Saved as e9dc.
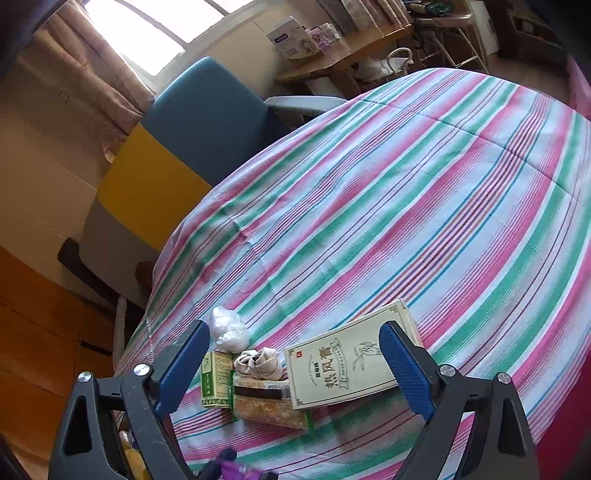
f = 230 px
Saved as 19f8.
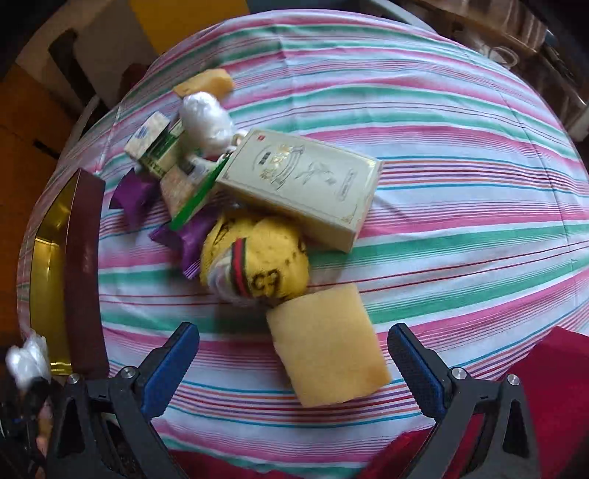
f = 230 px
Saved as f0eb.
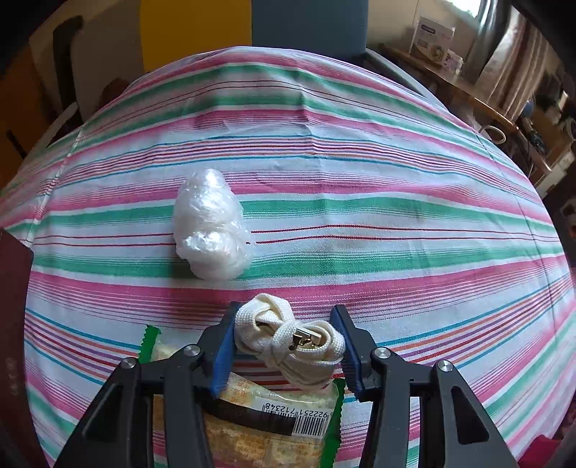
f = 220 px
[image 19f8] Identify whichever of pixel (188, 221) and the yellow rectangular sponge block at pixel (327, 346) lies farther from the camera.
Pixel (188, 221).
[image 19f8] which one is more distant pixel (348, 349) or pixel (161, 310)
Pixel (161, 310).
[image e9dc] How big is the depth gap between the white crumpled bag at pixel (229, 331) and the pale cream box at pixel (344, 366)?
4.0 inches.
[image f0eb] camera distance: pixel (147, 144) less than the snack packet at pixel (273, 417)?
Nope.
